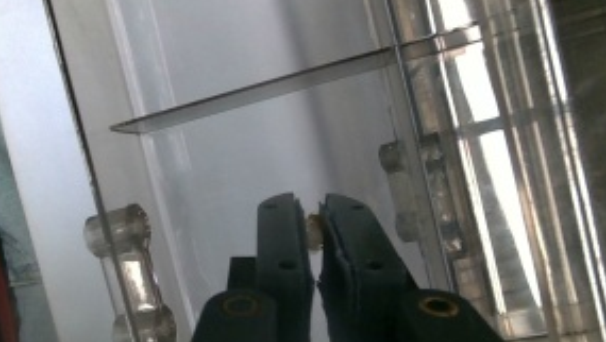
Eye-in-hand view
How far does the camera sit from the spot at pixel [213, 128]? The camera sees the spot at pixel [213, 128] at a depth of 185 mm.
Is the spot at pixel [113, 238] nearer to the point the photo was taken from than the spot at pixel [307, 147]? Yep.
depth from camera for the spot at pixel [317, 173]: The scene depth at the spot at pixel [317, 173] is 183 mm.
